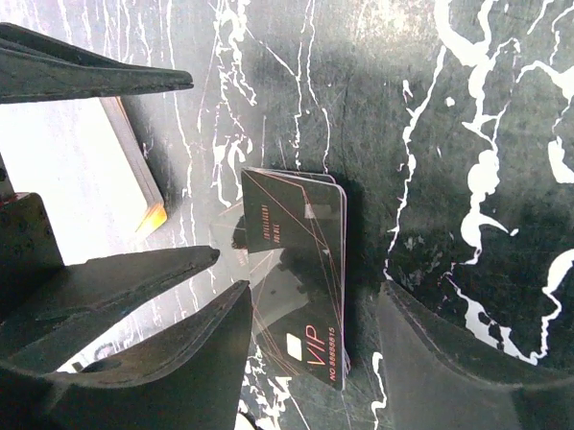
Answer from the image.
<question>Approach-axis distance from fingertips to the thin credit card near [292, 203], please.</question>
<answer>The fingertips would draw even with the thin credit card near [292, 203] after a forward move of 3.1 cm.</answer>
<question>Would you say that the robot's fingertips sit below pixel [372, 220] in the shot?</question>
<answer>Yep.</answer>
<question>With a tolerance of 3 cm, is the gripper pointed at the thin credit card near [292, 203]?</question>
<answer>Yep.</answer>
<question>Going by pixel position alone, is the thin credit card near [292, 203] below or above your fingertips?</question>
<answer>The thin credit card near [292, 203] appears above the fingertips in the photo.</answer>
